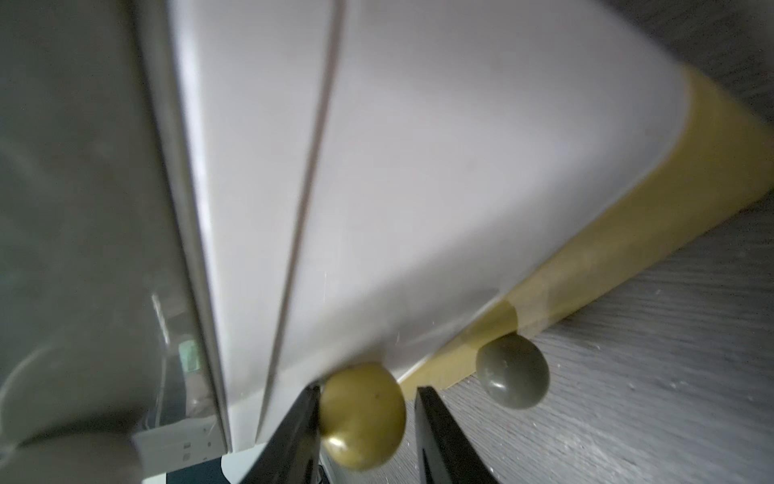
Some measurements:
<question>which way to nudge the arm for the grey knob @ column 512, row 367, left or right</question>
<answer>right</answer>
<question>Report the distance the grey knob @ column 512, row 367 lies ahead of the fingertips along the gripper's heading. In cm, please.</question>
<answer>1.3 cm</answer>
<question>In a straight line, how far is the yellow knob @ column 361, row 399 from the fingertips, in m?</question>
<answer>0.019 m</answer>
